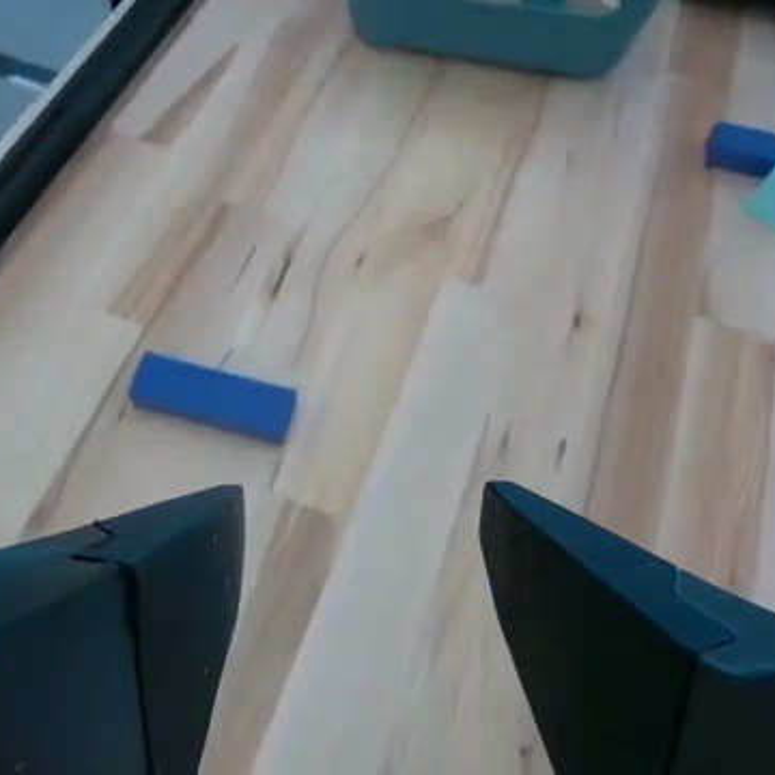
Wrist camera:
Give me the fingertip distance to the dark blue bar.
Approximately 22.1 centimetres.

